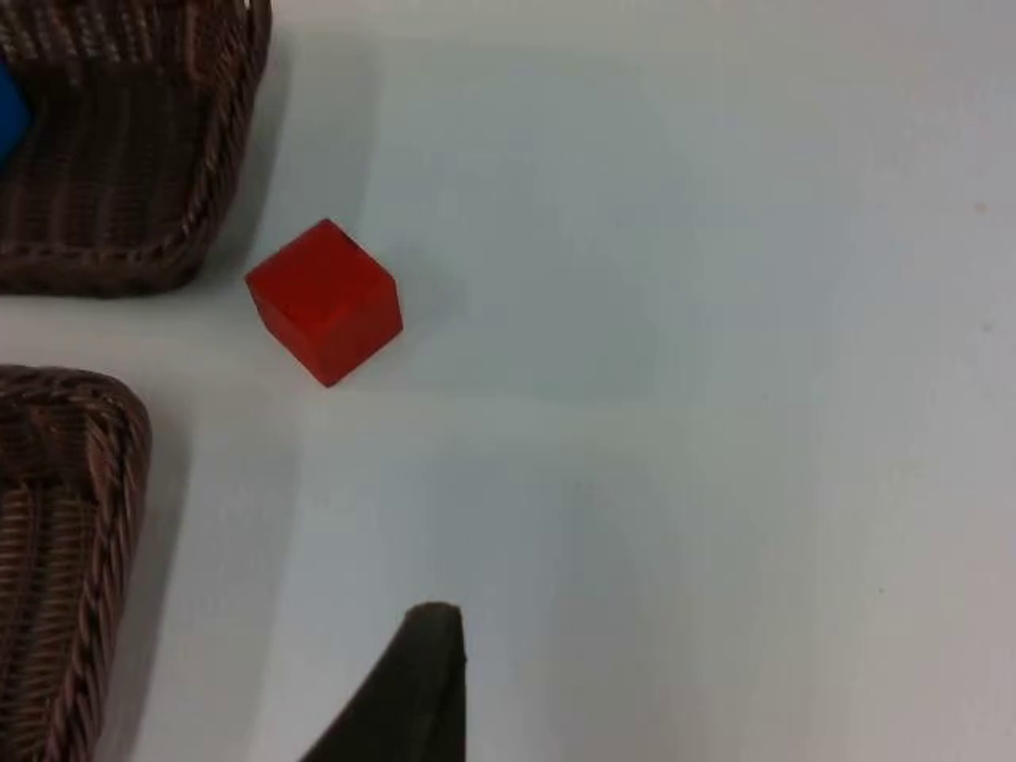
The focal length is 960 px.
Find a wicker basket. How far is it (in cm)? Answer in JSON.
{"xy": [118, 186], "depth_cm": 50.8}
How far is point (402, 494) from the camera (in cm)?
44.6
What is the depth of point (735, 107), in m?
0.552
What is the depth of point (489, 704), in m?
0.404
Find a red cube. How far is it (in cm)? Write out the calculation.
Pixel: (326, 300)
Edges: (286, 248), (371, 355)
Span in the image = √((371 - 286)² + (355 - 248)²) = 137 px
Actual span ≈ 6.4 cm
Depth = focal length · actual span / span in the image = 960 · 6.4 / 137 = 44.8 cm
